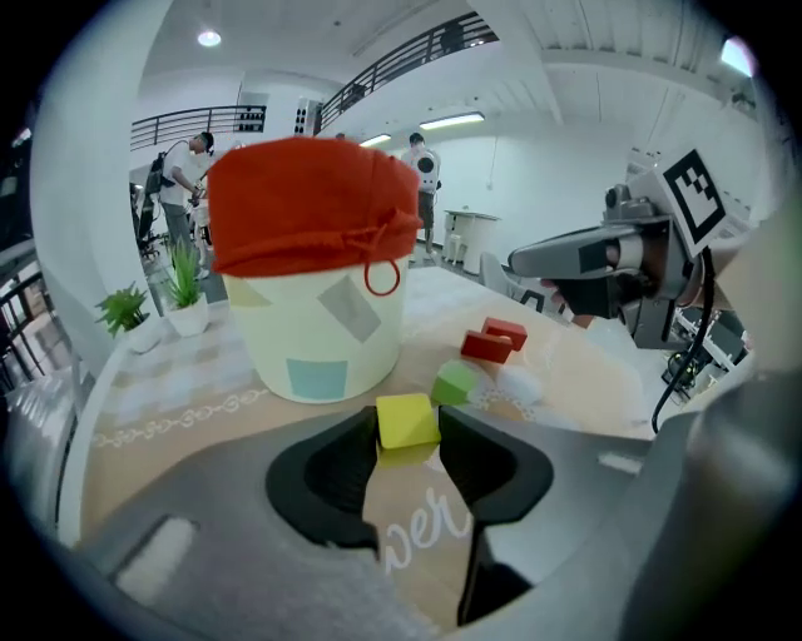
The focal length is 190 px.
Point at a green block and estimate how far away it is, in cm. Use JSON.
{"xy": [455, 381], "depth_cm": 16.0}
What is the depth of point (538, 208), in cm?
220.5
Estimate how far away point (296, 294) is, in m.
0.10
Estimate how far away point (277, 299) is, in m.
0.10
